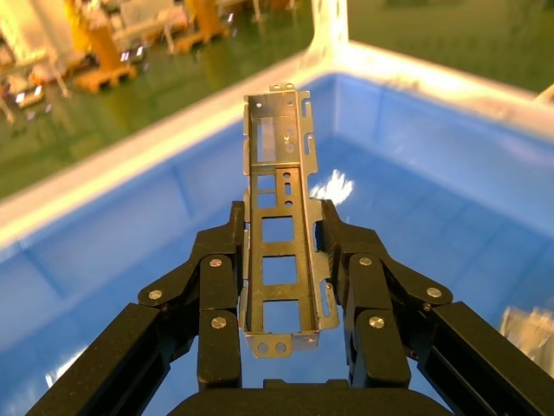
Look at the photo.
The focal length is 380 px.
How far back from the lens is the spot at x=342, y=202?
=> approx. 34.6 cm
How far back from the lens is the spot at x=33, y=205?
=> approx. 32.8 cm
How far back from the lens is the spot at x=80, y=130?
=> approx. 288.6 cm
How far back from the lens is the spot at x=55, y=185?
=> approx. 34.8 cm
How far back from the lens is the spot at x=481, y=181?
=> approx. 32.6 cm
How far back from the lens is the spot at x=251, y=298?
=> approx. 13.9 cm
